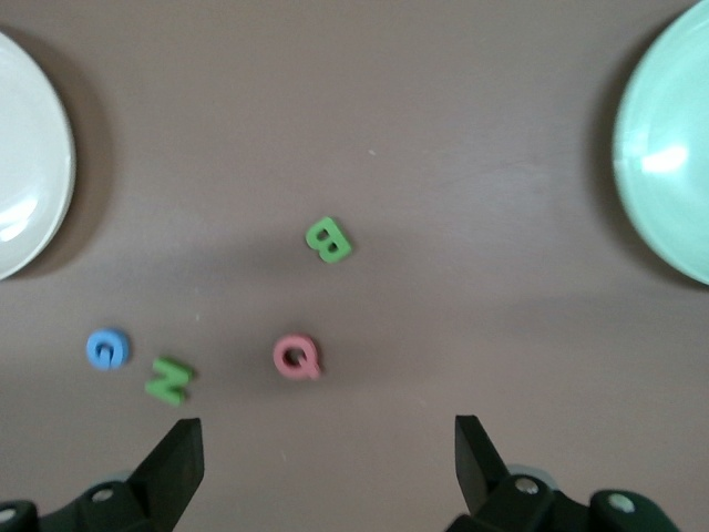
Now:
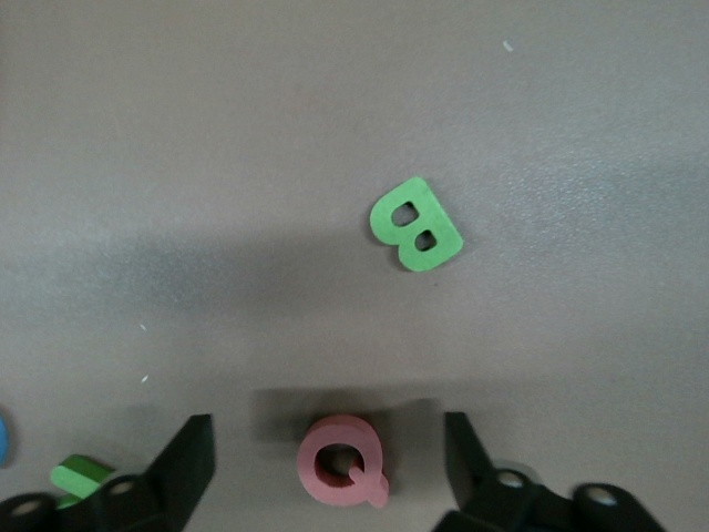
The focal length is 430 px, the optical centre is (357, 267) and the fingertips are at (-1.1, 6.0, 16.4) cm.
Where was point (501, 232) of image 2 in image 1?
[370, 243]
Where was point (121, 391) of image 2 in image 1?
[186, 324]
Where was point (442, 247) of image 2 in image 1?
[341, 251]
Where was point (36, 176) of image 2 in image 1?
[141, 214]
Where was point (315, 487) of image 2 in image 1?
[282, 368]
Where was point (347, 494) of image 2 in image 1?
[298, 372]
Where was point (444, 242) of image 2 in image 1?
[342, 249]
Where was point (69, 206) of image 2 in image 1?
[158, 230]
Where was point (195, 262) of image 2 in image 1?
[222, 257]
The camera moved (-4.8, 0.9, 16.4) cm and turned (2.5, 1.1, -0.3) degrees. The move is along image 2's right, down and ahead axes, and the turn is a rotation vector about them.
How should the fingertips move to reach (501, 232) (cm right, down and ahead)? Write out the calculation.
Same point in image 1: (370, 243)
Lens distortion: small
With the camera's turn undone = (370, 243) rotated by (-2.5, -1.1, 0.3) degrees = (362, 262)
Parallax in x = 362 - 501 = -139 px
Pixels from centre = 362 - 357 = 5 px
Depth = (focal length * move right - pixels from centre * move ahead) / parallax = (430 * (-4.8) - 5 * 16.4) / (-139) = (-2064 - 82) / (-139) = -2146 / (-139) = 15.4 cm
Right of the camera = (x - centre x) * depth / focal length = (501 - 357) * 15.4 / 430 = 5.2 cm
Down from the camera = (y - centre y) * depth / focal length = (232 - 267) * 15.4 / 430 = -1.3 cm
Offset = (right, down, depth) - fingertips = (5.2, -1.3, 15.4) - (-1.1, 6.0, 16.4) = (6.3, -7.3, -1.0) cm
Between the fingers? no
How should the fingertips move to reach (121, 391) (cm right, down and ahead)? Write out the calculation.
Same point in image 1: (186, 324)
Lens distortion: small
With the camera's turn undone = (186, 324) rotated by (-2.5, -1.1, 0.3) degrees = (175, 343)
Parallax in x = 175 - 121 = 54 px
Pixels from centre = 175 - 357 = -182 px
Depth = (focal length * move right - pixels from centre * move ahead) / parallax = (430 * (-4.8) - (-182) * 16.4) / 54 = (-2064 - (-2984.8)) / 54 = 920.8 / 54 = 17.1 cm
Right of the camera = (x - centre x) * depth / focal length = (121 - 357) * 17.1 / 430 = -9.4 cm
Down from the camera = (y - centre y) * depth / focal length = (391 - 267) * 17.1 / 430 = 4.9 cm
Offset = (right, down, depth) - fingertips = (-9.4, 4.9, 17.1) - (-1.1, 6.0, 16.4) = (-8.3, -1.1, 0.7) cm
Between the fingers? no
